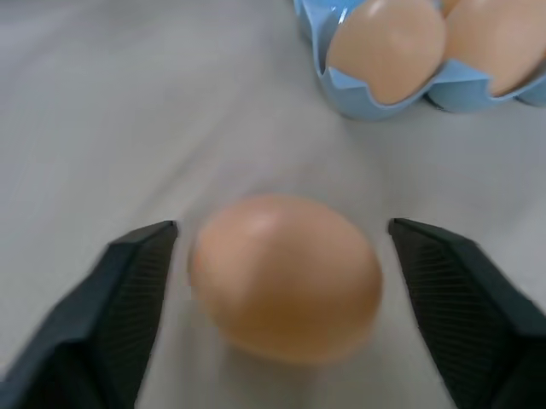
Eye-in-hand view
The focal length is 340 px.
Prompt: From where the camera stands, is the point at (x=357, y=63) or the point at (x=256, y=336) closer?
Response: point at (x=256, y=336)

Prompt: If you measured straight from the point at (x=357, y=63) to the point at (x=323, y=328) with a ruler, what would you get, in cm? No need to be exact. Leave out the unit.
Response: 11

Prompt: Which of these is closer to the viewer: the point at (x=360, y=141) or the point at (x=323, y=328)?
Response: point at (x=323, y=328)

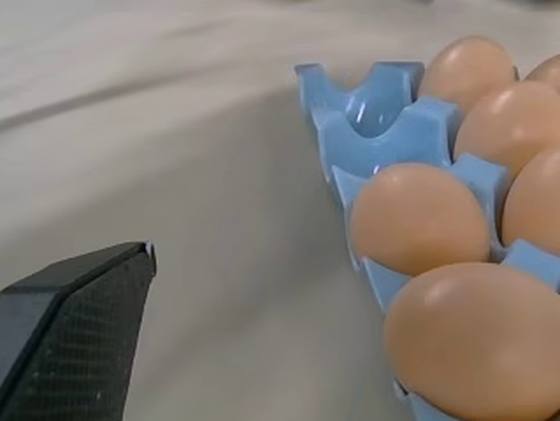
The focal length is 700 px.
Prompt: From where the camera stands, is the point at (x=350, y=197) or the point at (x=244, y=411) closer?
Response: point at (x=244, y=411)

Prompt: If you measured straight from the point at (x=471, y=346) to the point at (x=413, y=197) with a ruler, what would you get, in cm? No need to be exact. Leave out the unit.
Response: 6

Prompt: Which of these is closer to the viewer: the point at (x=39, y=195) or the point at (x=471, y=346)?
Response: point at (x=471, y=346)

